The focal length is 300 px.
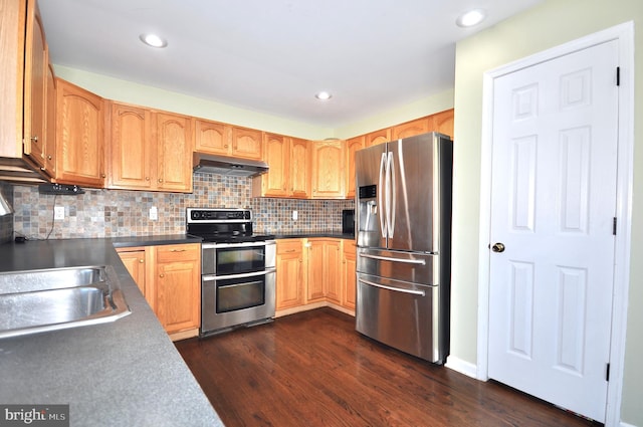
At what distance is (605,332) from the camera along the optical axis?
1602 mm

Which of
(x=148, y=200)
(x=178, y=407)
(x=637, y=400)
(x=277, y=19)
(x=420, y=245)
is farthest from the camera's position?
(x=148, y=200)

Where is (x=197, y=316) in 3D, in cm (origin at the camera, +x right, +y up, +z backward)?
(-115, -96, -281)

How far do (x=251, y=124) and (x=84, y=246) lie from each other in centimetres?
222

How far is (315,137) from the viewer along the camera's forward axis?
4.35 meters

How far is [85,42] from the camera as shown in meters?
2.26

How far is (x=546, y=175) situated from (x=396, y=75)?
1552mm

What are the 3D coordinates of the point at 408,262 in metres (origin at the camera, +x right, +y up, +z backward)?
(0.70, -0.40, -2.45)

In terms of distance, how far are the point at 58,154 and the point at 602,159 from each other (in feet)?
11.5

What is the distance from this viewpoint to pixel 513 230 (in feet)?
6.42

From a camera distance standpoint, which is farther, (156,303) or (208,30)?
(156,303)

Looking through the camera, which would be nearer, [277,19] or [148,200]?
[277,19]

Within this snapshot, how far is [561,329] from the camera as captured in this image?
1767 mm

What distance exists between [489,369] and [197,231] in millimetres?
2939

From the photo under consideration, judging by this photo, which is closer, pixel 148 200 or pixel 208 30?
pixel 208 30

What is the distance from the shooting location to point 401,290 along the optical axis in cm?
249

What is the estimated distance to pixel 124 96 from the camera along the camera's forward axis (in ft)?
9.52

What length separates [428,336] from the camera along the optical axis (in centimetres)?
232

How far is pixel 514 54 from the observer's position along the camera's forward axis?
1.94 metres

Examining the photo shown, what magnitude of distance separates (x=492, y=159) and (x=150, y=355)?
218 centimetres

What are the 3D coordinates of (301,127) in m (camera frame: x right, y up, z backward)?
(-0.27, 1.20, -4.20)

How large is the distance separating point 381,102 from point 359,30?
1.44m

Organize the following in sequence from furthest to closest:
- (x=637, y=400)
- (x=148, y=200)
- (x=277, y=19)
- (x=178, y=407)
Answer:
(x=148, y=200) > (x=277, y=19) > (x=637, y=400) > (x=178, y=407)
